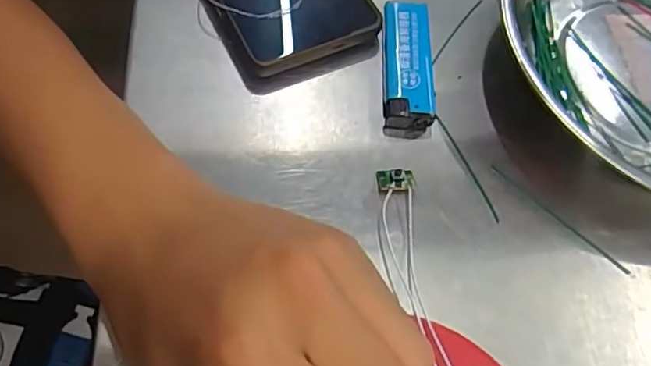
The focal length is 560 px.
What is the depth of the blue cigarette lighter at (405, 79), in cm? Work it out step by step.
Opposite edges: (407, 2), (410, 138)
Physical span: about 7.1 cm
Span in pixels = sqrt((410 - 407)^2 + (138 - 2)^2) = 136 px
Depth = focal length * physical span / span in pixels = 560 * 7.1 / 136 = 29.2 cm
